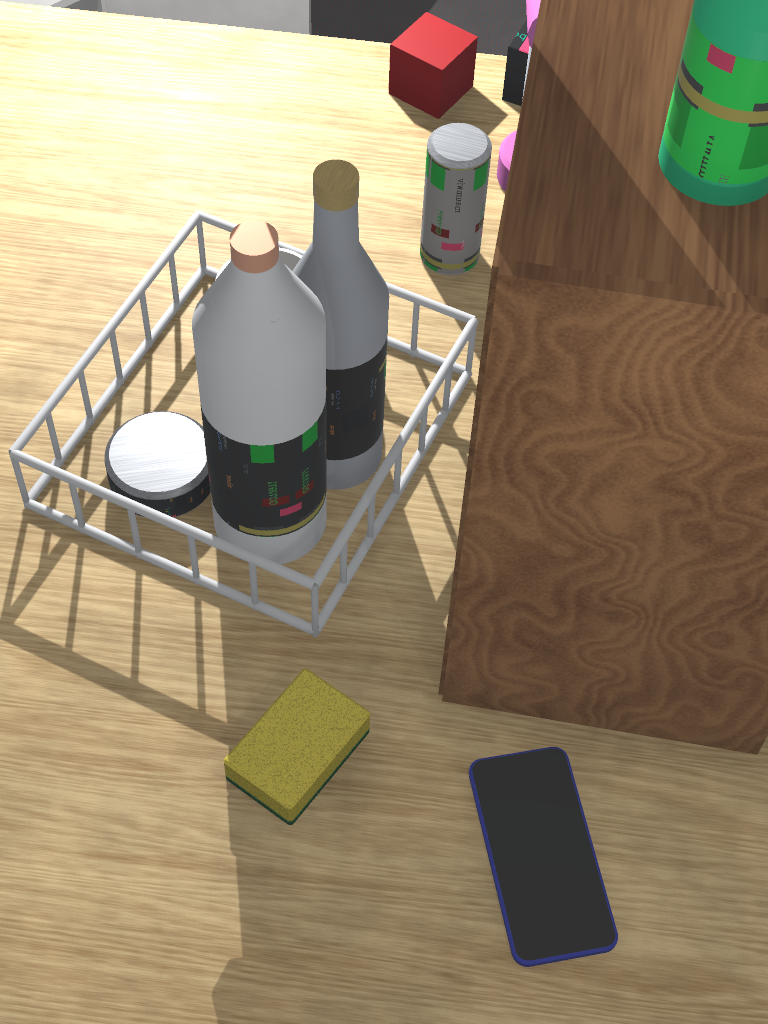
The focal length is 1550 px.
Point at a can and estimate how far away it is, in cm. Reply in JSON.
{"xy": [454, 197], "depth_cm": 127.7}
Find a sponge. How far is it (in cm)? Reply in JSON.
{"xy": [297, 746], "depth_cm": 106.9}
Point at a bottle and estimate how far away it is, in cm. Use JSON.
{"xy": [263, 399], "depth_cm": 101.6}
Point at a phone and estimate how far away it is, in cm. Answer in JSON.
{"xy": [542, 857], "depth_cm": 105.3}
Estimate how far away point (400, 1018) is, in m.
1.00
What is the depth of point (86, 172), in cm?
141.7
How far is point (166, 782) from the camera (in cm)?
108.4
